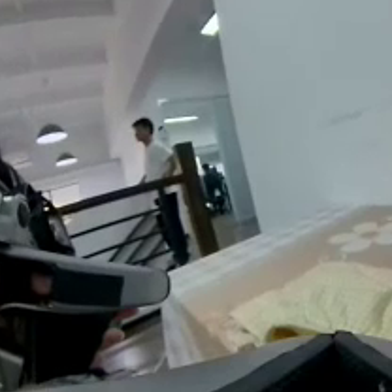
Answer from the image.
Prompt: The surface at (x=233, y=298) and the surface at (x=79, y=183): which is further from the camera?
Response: The surface at (x=79, y=183).

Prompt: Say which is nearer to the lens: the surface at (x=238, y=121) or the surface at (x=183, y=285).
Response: The surface at (x=183, y=285).

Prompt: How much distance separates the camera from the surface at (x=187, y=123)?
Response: 5.21 metres.

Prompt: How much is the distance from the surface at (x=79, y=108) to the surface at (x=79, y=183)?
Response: 1.38 metres.

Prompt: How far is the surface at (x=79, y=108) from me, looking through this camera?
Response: 5.65 metres.

